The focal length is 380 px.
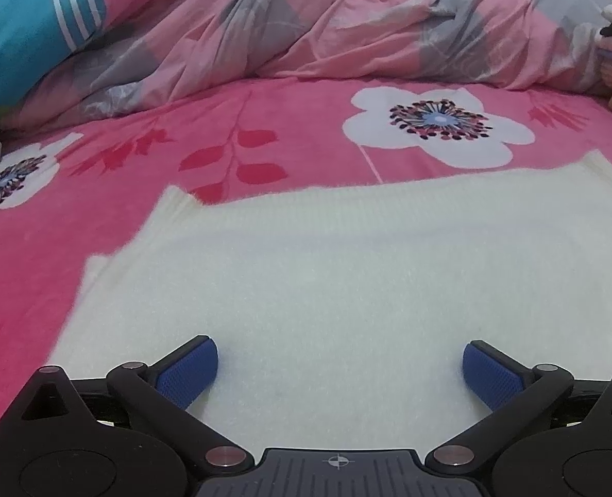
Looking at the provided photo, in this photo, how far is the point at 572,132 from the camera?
0.402 metres

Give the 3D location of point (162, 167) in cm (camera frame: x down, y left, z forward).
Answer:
(-8.3, 14.8, 36.9)

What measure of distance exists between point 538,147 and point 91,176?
0.496 meters

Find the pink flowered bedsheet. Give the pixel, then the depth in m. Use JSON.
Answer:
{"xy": [287, 142], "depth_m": 0.396}

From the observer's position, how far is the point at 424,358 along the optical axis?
0.452 feet

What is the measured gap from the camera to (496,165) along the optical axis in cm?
32.8

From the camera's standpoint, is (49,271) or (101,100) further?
(101,100)

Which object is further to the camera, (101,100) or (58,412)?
(101,100)

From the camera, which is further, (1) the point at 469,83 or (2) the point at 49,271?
(1) the point at 469,83

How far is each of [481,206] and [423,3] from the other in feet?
1.423

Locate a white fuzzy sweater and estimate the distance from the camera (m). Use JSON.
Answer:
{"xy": [364, 276], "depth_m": 0.175}

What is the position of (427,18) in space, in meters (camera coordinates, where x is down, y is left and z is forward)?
(-0.353, -0.176, 0.491)

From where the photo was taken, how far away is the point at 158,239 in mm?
214

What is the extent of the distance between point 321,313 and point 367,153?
241 mm

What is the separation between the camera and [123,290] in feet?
0.582

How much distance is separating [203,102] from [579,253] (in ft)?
1.597

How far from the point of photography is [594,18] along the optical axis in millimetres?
466

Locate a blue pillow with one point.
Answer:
(4, 44)

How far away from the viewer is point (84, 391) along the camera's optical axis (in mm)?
83

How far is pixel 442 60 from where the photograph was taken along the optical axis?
0.506 m
